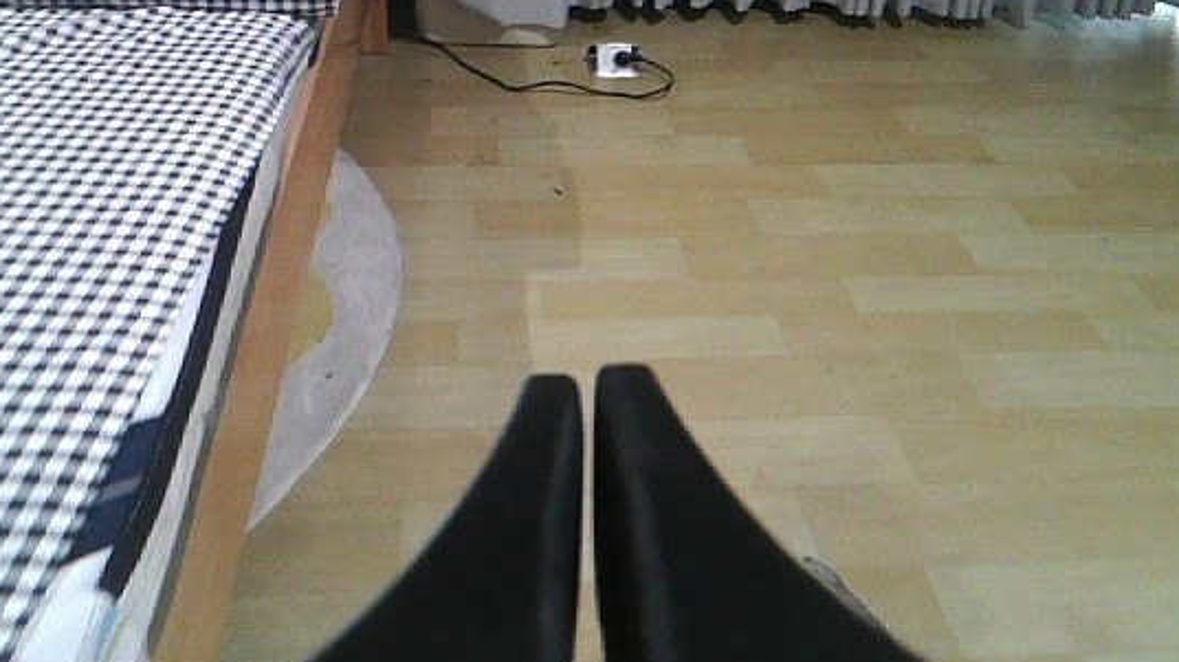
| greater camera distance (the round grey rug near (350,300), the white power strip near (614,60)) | the white power strip |
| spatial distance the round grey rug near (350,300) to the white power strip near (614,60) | 101 cm |
